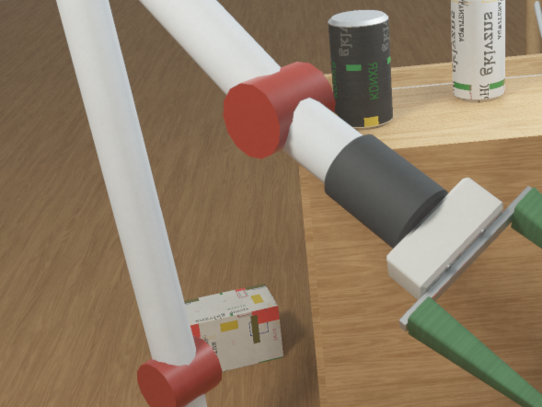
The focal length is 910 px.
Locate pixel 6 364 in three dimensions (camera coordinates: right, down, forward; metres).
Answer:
(-0.373, 0.227, 1.292)

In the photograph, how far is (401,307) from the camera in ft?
3.38

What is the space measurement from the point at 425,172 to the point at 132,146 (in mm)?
323

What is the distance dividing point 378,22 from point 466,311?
33.7cm

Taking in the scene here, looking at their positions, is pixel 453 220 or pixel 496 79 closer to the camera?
pixel 453 220

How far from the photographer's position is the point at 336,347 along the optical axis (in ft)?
3.45

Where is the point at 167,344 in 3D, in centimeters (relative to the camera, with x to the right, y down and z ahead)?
(-9.9, 13.5, 87.5)

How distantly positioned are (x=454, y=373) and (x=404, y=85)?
0.45 metres

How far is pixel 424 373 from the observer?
1066 millimetres

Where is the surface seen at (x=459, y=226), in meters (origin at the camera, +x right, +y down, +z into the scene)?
(0.124, 0.015, 0.604)

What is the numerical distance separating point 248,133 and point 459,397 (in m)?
0.55

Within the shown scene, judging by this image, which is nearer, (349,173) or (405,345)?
(349,173)

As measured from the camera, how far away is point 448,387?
1073mm

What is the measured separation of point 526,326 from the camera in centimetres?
104.2

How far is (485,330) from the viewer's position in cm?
104.3

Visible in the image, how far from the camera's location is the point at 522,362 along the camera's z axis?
3.479 feet

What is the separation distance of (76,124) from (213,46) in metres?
1.71

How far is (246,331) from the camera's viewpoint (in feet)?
3.96

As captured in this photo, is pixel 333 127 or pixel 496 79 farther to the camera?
pixel 496 79

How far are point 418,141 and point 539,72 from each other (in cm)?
42.9

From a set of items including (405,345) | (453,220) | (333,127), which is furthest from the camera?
(405,345)

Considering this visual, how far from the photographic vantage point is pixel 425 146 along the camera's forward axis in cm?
95.6

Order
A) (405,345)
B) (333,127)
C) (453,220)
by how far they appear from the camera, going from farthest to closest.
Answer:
(405,345) > (333,127) > (453,220)
